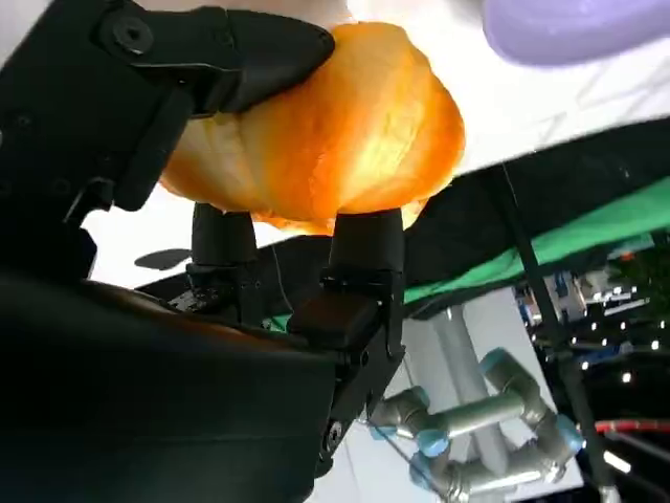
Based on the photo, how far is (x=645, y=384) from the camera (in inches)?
156.95

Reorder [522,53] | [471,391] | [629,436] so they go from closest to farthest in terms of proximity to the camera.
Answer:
[522,53], [471,391], [629,436]

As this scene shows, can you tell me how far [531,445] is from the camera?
1357mm

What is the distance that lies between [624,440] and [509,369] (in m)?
4.206

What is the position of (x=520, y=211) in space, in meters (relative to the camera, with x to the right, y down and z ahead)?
(0.335, -0.080, 0.738)

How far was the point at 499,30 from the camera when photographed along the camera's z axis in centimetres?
17.2

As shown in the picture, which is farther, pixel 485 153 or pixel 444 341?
pixel 444 341

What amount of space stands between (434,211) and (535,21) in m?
0.600

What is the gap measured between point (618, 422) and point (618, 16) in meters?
5.292

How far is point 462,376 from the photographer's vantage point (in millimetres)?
1278

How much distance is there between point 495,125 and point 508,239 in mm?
447

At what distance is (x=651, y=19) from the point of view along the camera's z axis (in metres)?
0.213

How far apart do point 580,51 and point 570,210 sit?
586 mm

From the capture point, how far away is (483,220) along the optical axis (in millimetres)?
757

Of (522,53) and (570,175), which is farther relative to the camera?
(570,175)

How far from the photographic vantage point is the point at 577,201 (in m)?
0.723

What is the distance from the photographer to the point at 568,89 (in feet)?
1.023

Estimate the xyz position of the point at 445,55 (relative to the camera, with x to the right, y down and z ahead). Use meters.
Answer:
(0.060, -0.109, 0.222)

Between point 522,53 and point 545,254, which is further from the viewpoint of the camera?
point 545,254

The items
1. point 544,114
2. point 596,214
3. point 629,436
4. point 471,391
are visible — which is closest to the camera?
point 544,114

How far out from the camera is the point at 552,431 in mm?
1335

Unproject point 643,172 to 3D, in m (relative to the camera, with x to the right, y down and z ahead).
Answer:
(0.542, -0.146, 0.714)

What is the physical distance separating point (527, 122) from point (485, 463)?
125.4 centimetres
